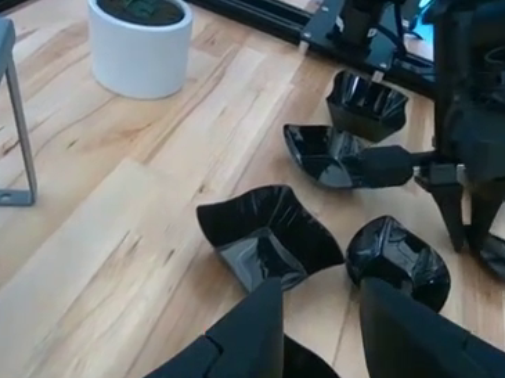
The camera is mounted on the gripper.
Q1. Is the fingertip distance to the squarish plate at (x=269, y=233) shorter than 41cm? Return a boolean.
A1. True

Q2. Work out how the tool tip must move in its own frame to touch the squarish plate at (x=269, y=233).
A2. Left 2.3cm; down 7.4cm; forward 23.7cm

